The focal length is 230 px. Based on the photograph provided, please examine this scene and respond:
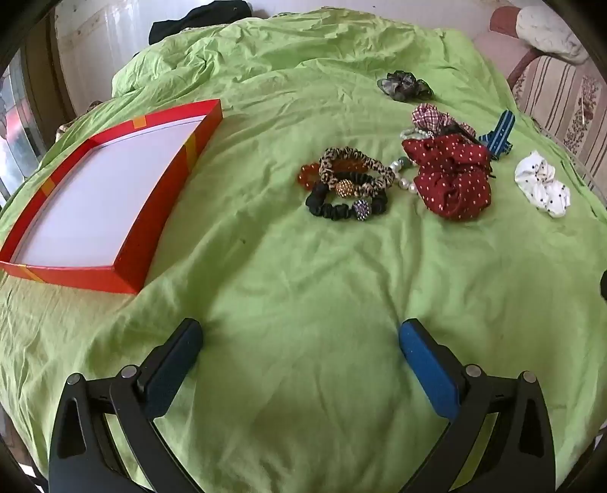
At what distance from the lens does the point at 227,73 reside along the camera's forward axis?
392mm

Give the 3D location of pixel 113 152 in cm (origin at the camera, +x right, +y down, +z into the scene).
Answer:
(-26.4, -14.2, 22.5)

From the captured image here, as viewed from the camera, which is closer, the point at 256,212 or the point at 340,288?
the point at 340,288

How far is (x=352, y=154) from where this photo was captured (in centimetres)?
17.8

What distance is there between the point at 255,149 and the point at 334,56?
0.39 metres

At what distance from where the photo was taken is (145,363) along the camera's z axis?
0.213ft

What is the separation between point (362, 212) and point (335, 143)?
0.10 meters

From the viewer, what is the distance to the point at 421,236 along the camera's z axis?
13.5 cm

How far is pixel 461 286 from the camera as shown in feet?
0.36

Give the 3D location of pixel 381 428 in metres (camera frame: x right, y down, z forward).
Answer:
(0.031, 0.069, 0.069)

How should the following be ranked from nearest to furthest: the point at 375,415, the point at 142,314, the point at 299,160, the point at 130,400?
the point at 130,400, the point at 375,415, the point at 142,314, the point at 299,160

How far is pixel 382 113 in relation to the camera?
267mm

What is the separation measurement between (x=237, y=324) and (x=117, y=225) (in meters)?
0.13

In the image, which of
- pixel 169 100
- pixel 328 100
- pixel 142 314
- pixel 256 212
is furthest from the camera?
pixel 169 100

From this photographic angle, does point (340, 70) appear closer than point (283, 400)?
No

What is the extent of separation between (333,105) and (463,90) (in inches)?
12.31

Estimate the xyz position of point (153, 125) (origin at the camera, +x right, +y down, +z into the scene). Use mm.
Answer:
(-218, -190, 254)

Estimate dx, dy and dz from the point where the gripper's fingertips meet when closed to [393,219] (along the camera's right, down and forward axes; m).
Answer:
(0.061, -0.058, 0.015)

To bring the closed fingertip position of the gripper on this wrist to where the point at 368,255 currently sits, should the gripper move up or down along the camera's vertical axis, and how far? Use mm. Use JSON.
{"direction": "up", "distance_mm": 34}

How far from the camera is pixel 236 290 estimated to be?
114mm

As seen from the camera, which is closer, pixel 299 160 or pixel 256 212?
pixel 256 212

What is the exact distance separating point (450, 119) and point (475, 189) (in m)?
0.17

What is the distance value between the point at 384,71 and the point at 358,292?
20.21 inches

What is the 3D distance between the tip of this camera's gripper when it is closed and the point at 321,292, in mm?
28

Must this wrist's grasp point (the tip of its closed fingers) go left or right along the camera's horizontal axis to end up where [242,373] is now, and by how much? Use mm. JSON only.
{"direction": "left", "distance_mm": 24}

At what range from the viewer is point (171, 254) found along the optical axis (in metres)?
0.13

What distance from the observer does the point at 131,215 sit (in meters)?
0.15
